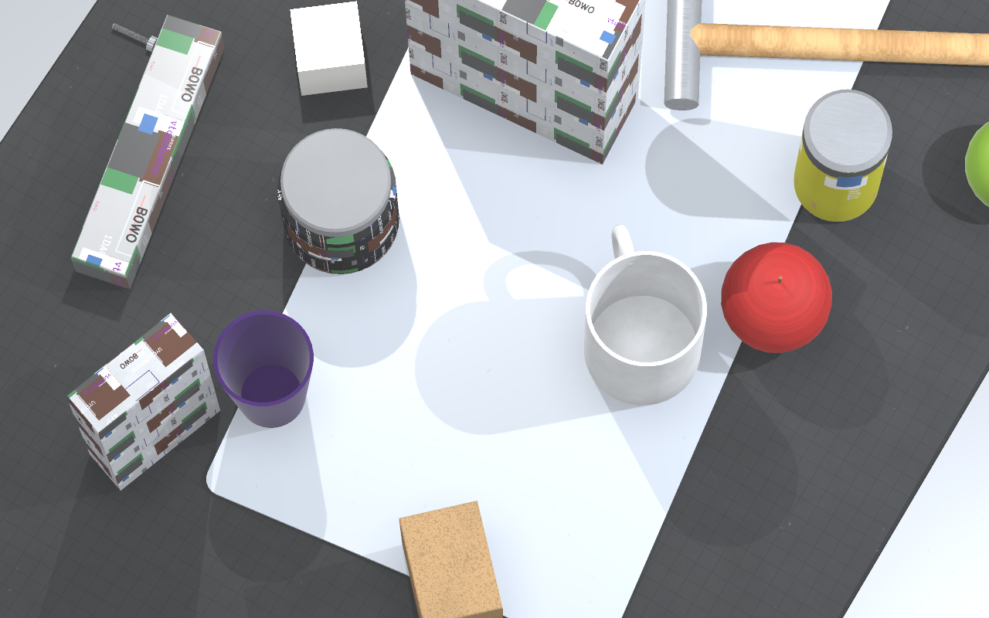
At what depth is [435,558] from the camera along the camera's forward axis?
281.7cm

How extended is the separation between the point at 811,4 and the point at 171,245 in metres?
0.537

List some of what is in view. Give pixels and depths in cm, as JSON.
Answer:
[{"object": "box", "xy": [147, 151], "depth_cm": 296.3}, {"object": "cube", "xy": [328, 48], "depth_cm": 297.1}]

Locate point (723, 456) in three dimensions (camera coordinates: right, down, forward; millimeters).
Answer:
(174, 112, 2924)

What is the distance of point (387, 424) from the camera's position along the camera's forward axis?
2.931 metres

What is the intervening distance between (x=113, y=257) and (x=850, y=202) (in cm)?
56.3

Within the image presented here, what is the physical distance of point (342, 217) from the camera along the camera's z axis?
113.33 inches

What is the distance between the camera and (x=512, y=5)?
110.03 inches

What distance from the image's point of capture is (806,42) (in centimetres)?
299.6

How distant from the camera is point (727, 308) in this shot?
114.31 inches

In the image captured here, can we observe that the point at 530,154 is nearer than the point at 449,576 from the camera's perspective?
No

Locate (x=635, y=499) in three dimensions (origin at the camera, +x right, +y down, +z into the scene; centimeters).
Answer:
(10.7, 14.4, 291.2)

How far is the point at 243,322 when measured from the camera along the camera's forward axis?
2.860 metres

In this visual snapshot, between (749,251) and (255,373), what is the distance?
38.7cm

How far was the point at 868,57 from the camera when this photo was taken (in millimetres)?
3000

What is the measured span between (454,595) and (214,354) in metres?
0.253

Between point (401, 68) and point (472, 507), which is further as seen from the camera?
point (401, 68)
